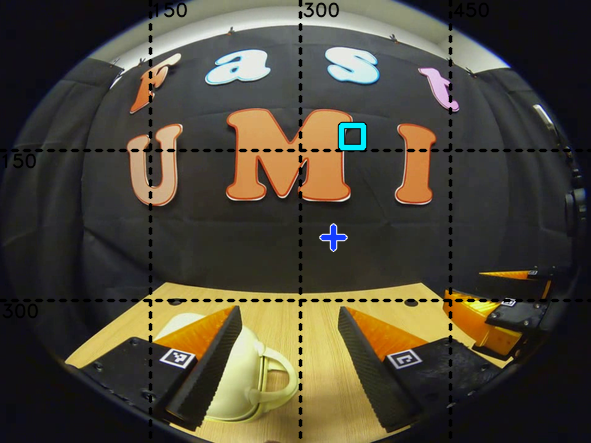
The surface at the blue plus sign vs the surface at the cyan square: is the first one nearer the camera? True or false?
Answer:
False.
